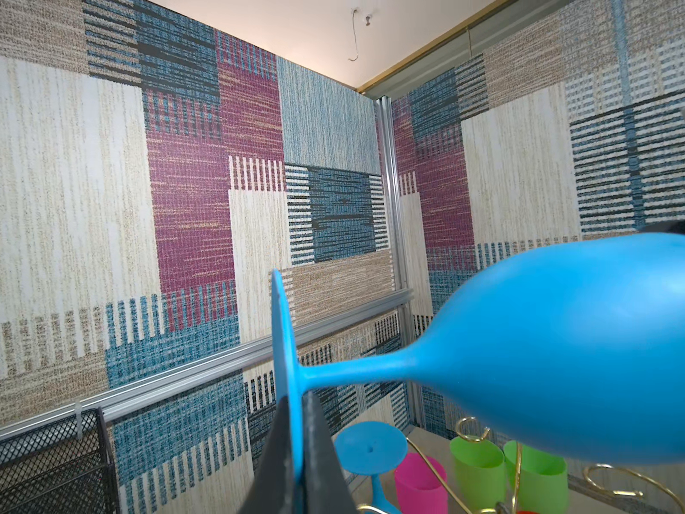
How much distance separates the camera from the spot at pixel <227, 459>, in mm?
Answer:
511 millimetres
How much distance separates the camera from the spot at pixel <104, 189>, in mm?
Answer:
363 millimetres
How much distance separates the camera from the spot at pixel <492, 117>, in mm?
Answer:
747 millimetres
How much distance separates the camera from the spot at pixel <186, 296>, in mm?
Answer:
454 millimetres
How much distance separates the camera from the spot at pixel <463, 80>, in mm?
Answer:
776 millimetres
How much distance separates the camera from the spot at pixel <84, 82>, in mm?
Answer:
344 millimetres
